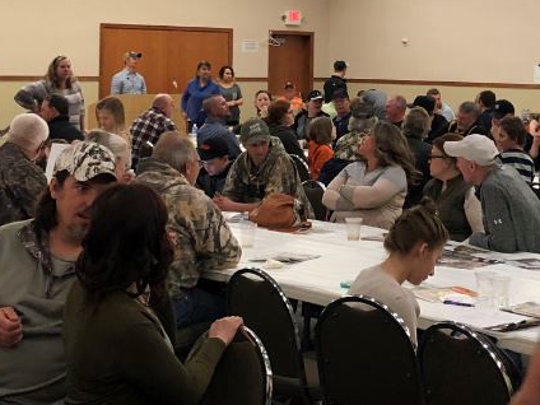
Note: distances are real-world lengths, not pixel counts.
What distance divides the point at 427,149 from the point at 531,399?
21.7ft

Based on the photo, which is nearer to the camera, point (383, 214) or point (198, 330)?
point (198, 330)

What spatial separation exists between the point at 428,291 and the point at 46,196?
1.70 m

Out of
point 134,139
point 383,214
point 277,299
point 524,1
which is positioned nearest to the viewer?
point 277,299

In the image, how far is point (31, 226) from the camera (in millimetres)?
3767

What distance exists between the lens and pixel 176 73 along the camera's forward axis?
725 inches

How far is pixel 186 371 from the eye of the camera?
3199 millimetres

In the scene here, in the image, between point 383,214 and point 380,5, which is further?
point 380,5

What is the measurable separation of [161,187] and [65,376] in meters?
1.85

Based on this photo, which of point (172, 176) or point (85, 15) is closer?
point (172, 176)

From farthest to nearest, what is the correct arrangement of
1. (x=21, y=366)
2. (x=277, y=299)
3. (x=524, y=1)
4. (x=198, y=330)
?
(x=524, y=1) > (x=198, y=330) > (x=277, y=299) > (x=21, y=366)

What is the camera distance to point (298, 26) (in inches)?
781

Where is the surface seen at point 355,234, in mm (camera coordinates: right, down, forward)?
(442, 167, 6410)

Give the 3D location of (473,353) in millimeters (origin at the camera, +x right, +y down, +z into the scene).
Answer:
(593, 441, 3616)

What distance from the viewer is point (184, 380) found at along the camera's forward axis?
10.3 ft

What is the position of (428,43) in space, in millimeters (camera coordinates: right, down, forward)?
(2379, -2381, 18679)

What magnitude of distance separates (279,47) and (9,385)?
16.4m

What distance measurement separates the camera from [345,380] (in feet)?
13.9

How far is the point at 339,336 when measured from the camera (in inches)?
164

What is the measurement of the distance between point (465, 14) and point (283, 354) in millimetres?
14092

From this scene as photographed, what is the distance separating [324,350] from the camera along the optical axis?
14.0ft

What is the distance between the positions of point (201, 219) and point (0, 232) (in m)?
1.58

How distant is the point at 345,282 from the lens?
5.13 meters
